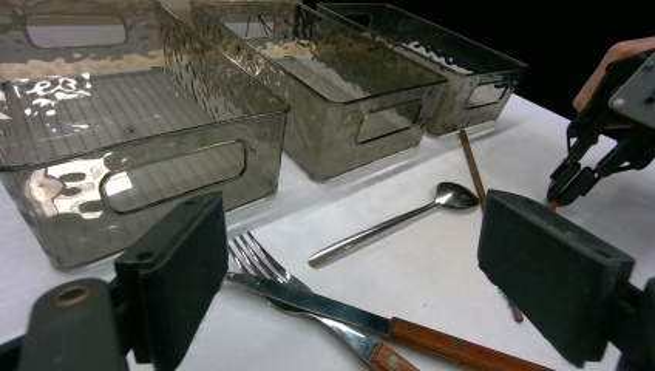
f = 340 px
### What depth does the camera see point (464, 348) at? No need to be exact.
around 7in

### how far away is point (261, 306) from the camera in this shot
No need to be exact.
around 8in

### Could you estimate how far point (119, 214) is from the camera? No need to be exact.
around 7in

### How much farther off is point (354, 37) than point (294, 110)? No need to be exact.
around 5in

